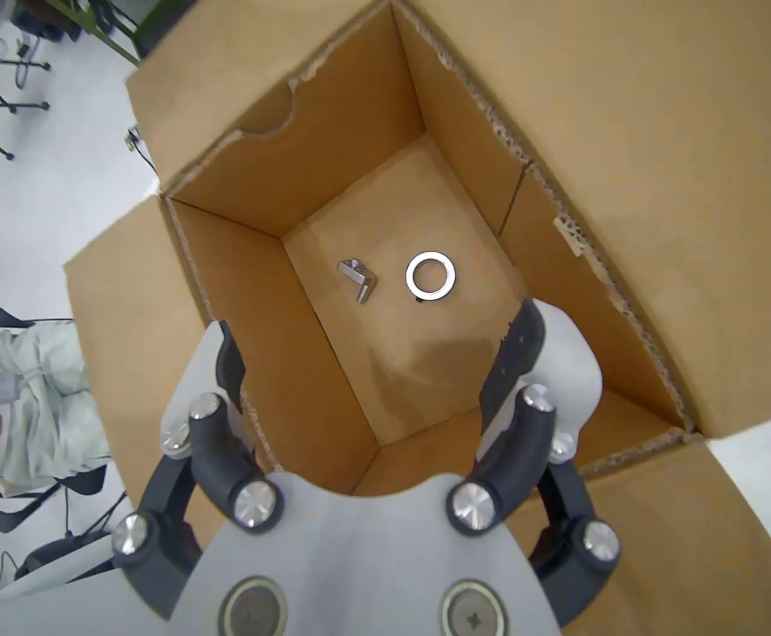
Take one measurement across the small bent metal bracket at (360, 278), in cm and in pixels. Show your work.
Physical size ≈ 4.7 cm
Opposite edges: (348, 259), (370, 294)
Apparent size = √((370 − 348)² + (294 − 259)²) = 41 px
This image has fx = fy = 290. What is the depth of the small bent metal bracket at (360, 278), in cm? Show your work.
Distance = focal length × physical size ÷ apparent size = 290 × 4.7 ÷ 41 = 33.2 cm
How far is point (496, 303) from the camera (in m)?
0.29
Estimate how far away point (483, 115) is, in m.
0.15
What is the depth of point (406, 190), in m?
0.32
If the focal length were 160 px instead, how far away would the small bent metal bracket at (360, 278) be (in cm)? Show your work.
Distance = focal length × physical size ÷ apparent size = 160 × 4.7 ÷ 41 = 18.3 cm
